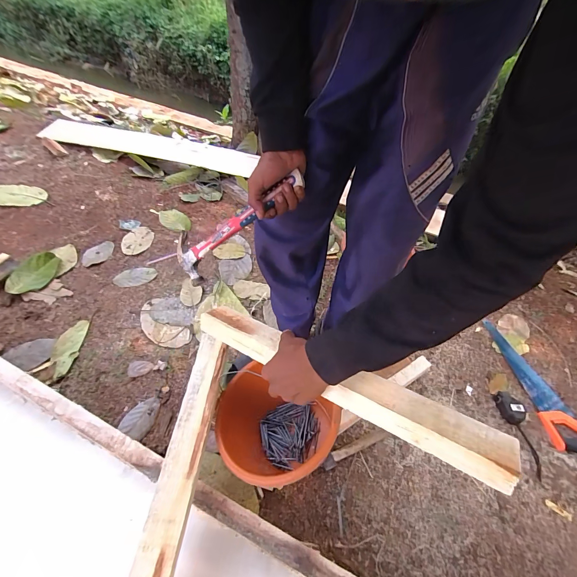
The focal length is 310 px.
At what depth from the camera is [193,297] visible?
103.3 cm

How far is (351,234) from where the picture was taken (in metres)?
0.612

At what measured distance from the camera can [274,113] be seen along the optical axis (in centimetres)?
46.9

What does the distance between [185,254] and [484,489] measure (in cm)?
86.2

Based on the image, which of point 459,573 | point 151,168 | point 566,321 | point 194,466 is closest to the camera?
point 194,466

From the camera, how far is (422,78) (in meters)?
0.413

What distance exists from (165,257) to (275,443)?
2.587 ft

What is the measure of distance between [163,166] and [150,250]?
744 millimetres

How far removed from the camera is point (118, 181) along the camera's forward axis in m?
1.527

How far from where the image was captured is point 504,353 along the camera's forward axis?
102.1 centimetres

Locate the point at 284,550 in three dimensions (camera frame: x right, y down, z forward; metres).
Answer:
(-0.008, 0.469, 0.549)

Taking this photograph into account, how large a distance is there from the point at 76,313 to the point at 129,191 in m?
0.745

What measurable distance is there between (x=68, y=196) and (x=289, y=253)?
126.9 centimetres

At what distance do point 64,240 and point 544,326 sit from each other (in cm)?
181.8

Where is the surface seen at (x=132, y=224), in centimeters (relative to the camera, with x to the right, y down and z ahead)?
(-64.6, -26.3, 126.8)

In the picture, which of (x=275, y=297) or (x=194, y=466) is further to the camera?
(x=275, y=297)

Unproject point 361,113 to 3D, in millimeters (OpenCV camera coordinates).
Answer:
(116, -279, 489)

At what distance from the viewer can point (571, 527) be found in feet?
2.286

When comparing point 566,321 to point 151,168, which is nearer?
point 566,321

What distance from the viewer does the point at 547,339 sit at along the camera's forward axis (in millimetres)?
1057

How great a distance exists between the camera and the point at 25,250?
1.127 m

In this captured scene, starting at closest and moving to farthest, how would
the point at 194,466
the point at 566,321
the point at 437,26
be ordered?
1. the point at 437,26
2. the point at 194,466
3. the point at 566,321

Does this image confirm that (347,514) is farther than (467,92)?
Yes
